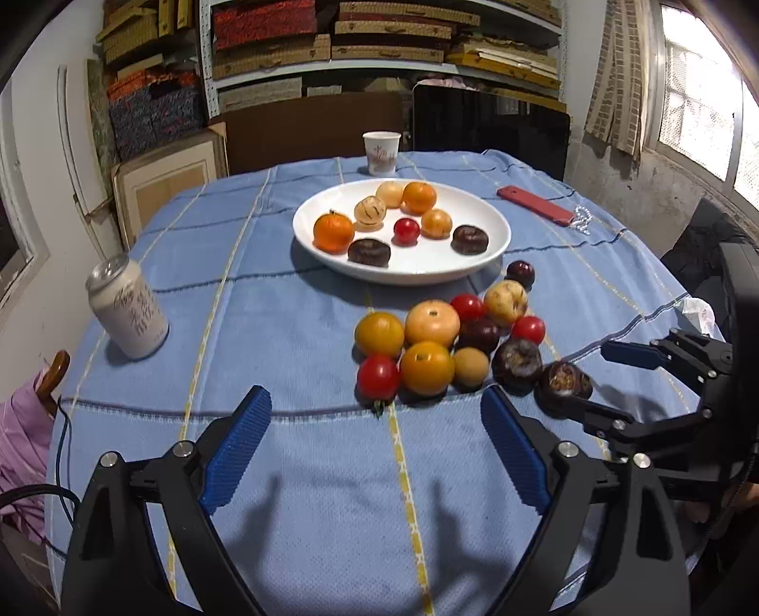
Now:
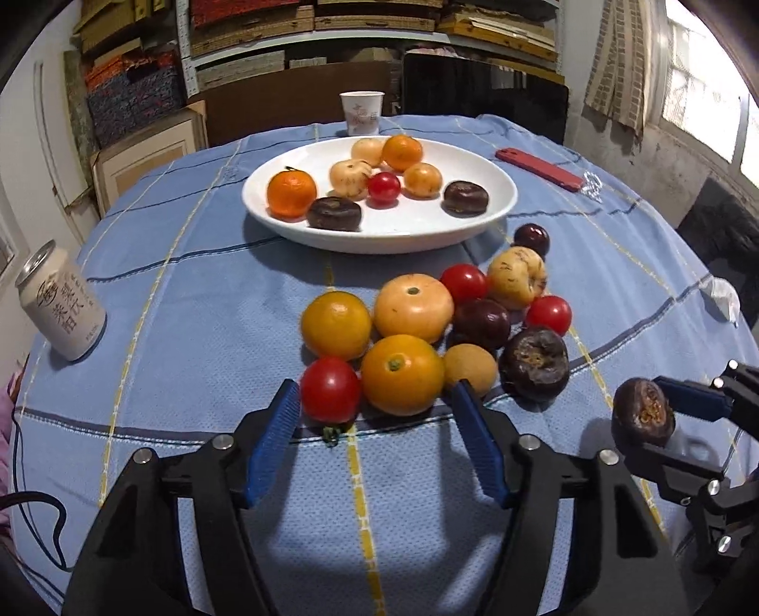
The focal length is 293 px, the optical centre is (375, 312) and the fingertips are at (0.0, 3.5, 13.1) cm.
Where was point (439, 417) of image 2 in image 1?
[450, 397]
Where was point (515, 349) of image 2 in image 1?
[502, 352]
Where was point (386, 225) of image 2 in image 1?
[409, 262]
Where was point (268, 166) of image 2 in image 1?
[309, 204]
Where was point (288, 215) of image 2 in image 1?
[332, 250]
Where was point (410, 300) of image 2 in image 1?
[431, 320]
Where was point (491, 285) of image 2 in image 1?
[486, 308]
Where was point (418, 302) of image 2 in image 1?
[437, 321]
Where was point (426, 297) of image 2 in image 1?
[442, 318]
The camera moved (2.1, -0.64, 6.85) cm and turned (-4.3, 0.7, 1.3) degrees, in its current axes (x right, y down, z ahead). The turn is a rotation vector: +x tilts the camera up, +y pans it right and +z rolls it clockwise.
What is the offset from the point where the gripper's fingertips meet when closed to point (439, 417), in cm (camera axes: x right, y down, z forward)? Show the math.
Same point in image 1: (450, 397)
Lens distortion: small
With the camera's turn undone = (450, 397) rotated by (4.3, -0.7, -1.3) degrees = (446, 372)
Shift in y = 372 − 417 = -45 px
Pixels from centre = 372 − 312 = 60 px
Depth = (focal length × move down − pixels from centre × move ahead) / shift = (293 × (-0.64) − 60 × 6.85) / (-45) = (-187.52 − 411) / (-45) = -598.52 / (-45) = 13.3 cm
Right of the camera ≈ 3.1 cm
Down from the camera ≈ 5.1 cm
Offset = (right, down, depth) − fingertips = (3.1, 5.1, 13.3) − (0.0, 3.5, 13.1) = (3.1, 1.6, 0.2) cm
If I closed now, would that point be between the fingertips? maybe
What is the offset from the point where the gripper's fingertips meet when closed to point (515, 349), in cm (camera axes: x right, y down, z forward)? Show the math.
Same point in image 1: (502, 352)
Lens distortion: small
With the camera's turn undone = (502, 352) rotated by (4.3, -0.7, -1.3) degrees = (498, 327)
Shift in y = 327 − 349 = -22 px
Pixels from centre = 327 − 312 = 15 px
Depth = (focal length × move down − pixels from centre × move ahead) / shift = (293 × (-0.64) − 15 × 6.85) / (-22) = (-187.52 − 102.75) / (-22) = -290.27 / (-22) = 13.2 cm
Right of the camera ≈ 7.0 cm
Down from the camera ≈ 1.8 cm
Offset = (right, down, depth) − fingertips = (7.0, 1.8, 13.2) − (0.0, 3.5, 13.1) = (7.0, -1.7, 0.1) cm
If I closed now, would that point be between the fingertips? no
